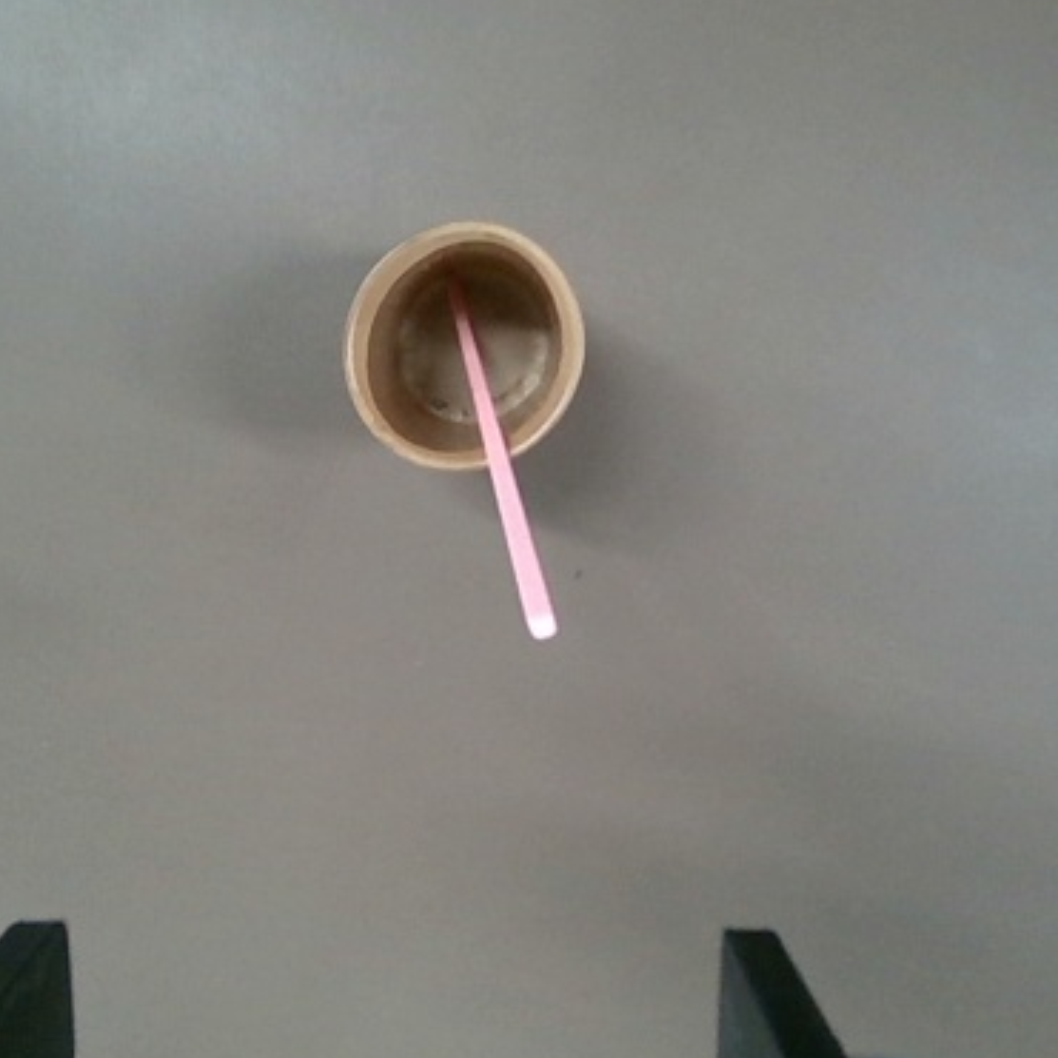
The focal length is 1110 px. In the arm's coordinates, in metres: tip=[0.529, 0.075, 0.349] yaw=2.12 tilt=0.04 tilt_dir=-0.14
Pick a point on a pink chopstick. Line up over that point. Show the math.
Pink chopstick: pixel (540, 617)
Going straight down, the gripper lands at: (471, 566)
Error right in the picture ≈ 0.025 m
Error up in the picture ≈ 0.016 m, after correcting for the viewing angle (in raw pixels, the point is below the landing spot)
Picture right, in the arm's axes = (cos(yaw), sin(yaw)) = (cos(2.12), sin(2.12)) = (-0.522, 0.853)
Picture up, in the arm's axes = (-sin(yaw), cos(yaw)) = (-0.853, -0.522)
Move = error right * picture right + error up * picture up = 0.025 * (-0.522, 0.853) + 0.016 * (-0.853, -0.522) = (-0.027, 0.013) m
New position = tip + move = (0.529, 0.075) + (-0.027, 0.013) = (0.502, 0.088) m
Length of the move = sqrt((-0.027)^2 + 0.013^2) = 0.030 m
Lined up to begin with (within 0.02 m)? 0.030 >= 0.02, so no
